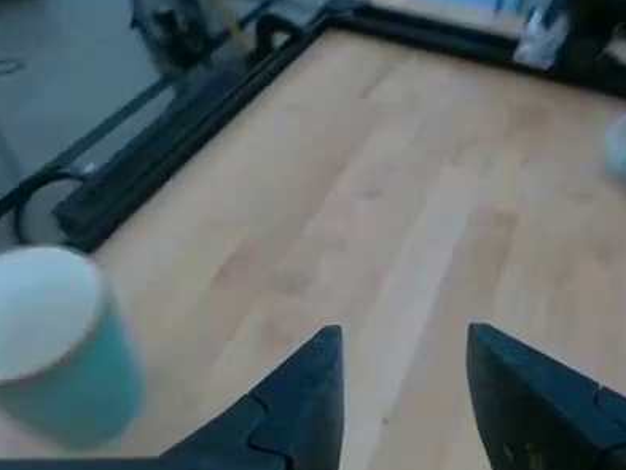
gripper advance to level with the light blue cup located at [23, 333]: 15 centimetres.
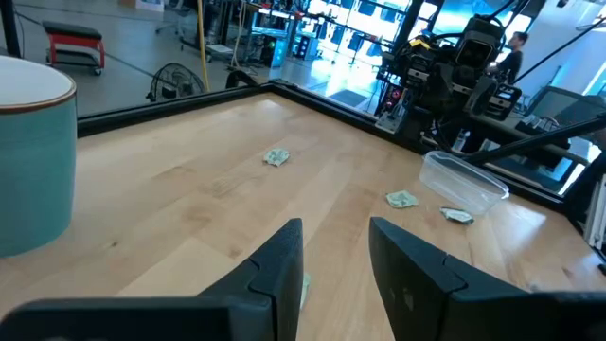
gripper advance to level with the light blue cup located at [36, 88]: 11 centimetres.
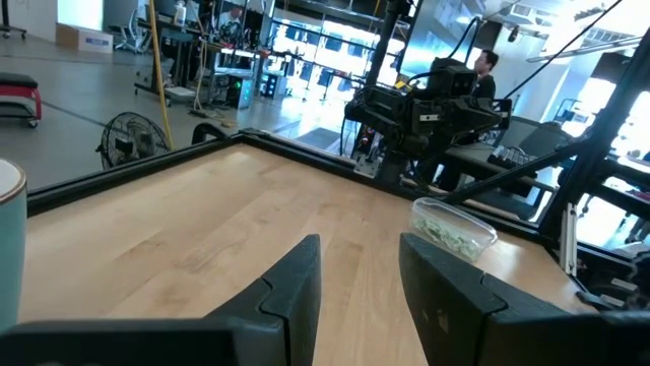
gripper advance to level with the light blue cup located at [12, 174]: 10 centimetres.
